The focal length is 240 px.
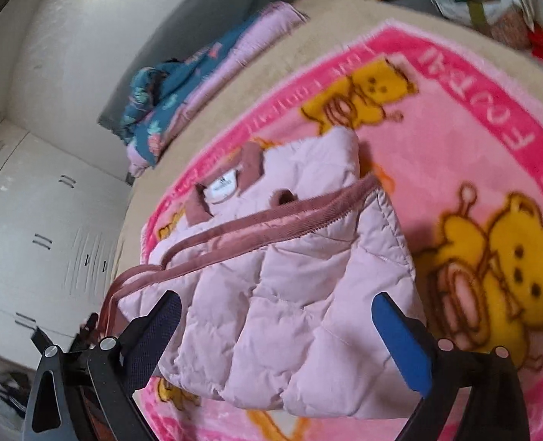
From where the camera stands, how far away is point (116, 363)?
0.192ft

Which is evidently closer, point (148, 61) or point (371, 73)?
point (371, 73)

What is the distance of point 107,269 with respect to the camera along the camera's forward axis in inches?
76.19

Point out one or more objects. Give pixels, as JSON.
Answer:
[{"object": "jacket", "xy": [286, 314]}]

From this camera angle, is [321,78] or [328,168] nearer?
[328,168]

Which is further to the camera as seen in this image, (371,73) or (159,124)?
(159,124)

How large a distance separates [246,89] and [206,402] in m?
0.931

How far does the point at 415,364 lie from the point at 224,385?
196 millimetres

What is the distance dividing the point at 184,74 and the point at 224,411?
148.4 cm

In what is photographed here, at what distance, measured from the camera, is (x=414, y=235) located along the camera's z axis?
0.222m

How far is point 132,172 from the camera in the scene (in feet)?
5.396

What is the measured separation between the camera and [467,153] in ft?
0.659

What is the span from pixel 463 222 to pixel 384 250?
0.120 meters

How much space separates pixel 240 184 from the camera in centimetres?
43.1

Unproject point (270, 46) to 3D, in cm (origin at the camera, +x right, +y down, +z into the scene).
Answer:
(-1.1, -79.6, 86.2)

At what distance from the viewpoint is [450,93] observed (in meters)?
0.236

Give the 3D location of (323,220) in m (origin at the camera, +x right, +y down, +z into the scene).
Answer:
(0.038, 0.000, 0.170)

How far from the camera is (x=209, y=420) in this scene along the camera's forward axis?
0.860 feet
